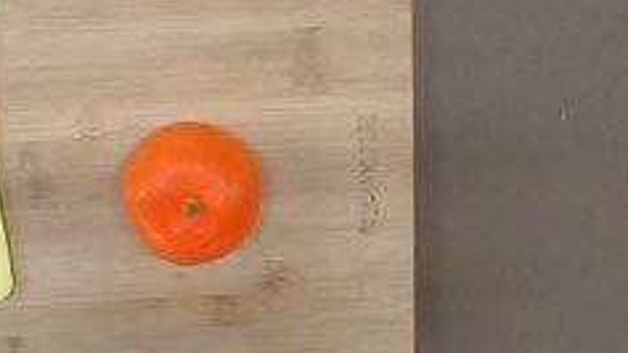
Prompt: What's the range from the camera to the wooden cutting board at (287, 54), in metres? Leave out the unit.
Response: 0.564

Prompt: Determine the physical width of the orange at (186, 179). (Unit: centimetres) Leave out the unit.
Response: 7.1

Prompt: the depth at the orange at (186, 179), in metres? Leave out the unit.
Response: 0.521

